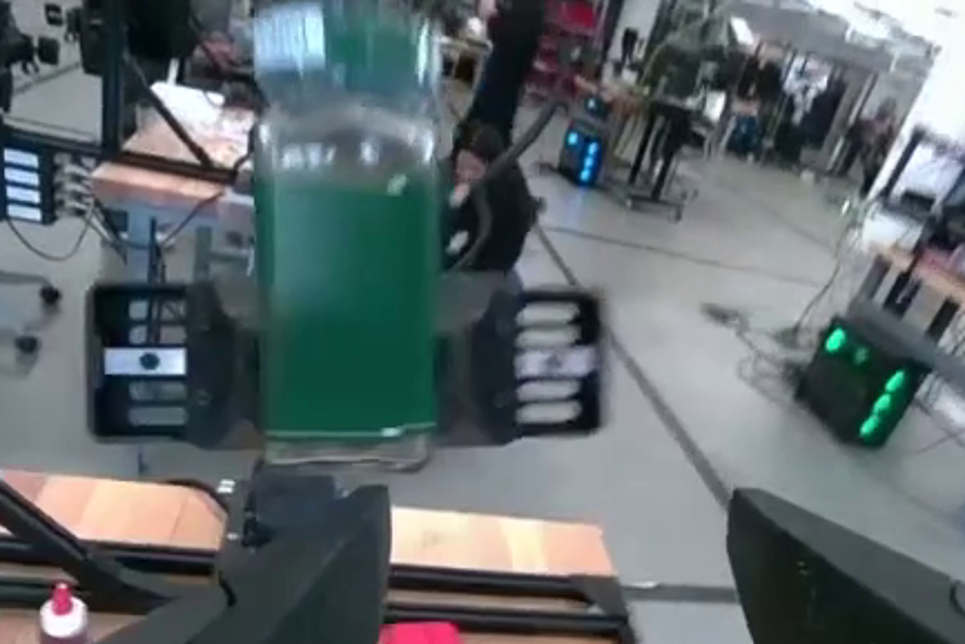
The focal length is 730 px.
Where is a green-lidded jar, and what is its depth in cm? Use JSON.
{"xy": [348, 67], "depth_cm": 15.5}
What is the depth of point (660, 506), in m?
2.624
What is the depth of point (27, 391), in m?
2.236
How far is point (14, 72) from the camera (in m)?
1.716
